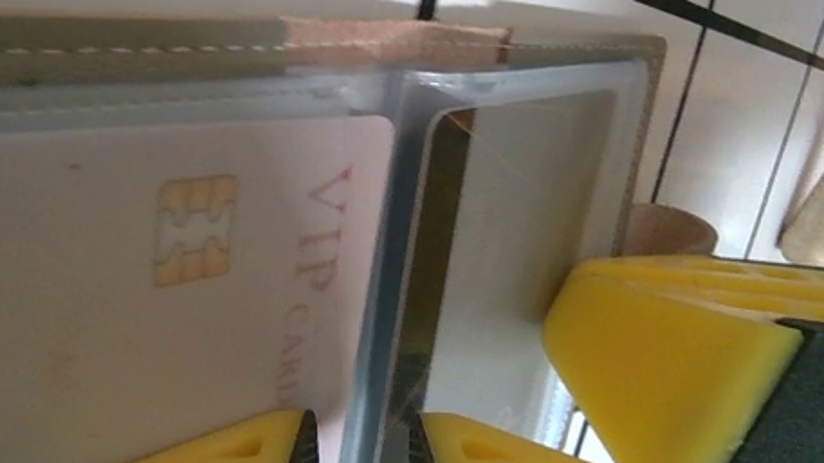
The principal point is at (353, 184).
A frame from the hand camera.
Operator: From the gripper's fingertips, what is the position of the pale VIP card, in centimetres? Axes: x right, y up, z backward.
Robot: -2.4, 2.4, 2.8
